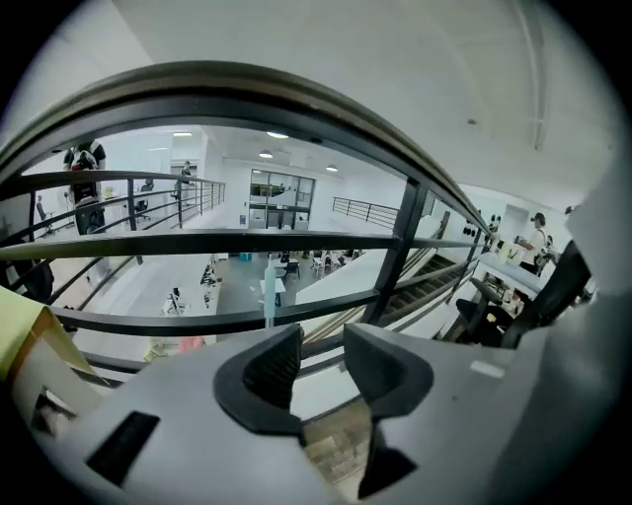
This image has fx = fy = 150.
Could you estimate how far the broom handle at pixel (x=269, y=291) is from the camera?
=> ~270 mm
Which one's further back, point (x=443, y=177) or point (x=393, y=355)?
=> point (x=443, y=177)
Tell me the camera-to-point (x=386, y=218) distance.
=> ~5033 mm
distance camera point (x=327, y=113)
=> ~160 mm
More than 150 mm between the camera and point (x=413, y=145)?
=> yes
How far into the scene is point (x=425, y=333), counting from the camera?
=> ~891 mm
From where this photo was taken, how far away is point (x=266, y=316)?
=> ~271 mm
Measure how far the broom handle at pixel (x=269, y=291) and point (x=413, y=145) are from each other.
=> ~419 mm
